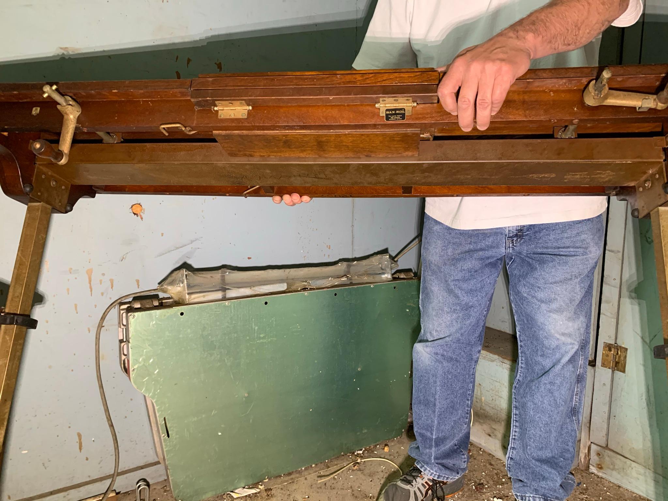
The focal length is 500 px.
Give me a length estimate for the rusty metal bracket located at (x=50, y=188).
Answer:
~10.6 cm
Does the rusty metal bracket located at (x=50, y=188) fit in 10 cm of space side to side? True or false?
Answer:
true
Please tell me how long the clear plastic wrap located at (x=272, y=280) is.
Answer:
~73.0 cm
Now find how far the rusty metal bracket located at (x=50, y=188) is from the metal lever arm located at (x=66, y=128).
Answer:
~17.7 cm
Which is nearer to us in this shot, the clear plastic wrap located at (x=272, y=280) or the rusty metal bracket located at (x=50, y=188)?
Answer:
the rusty metal bracket
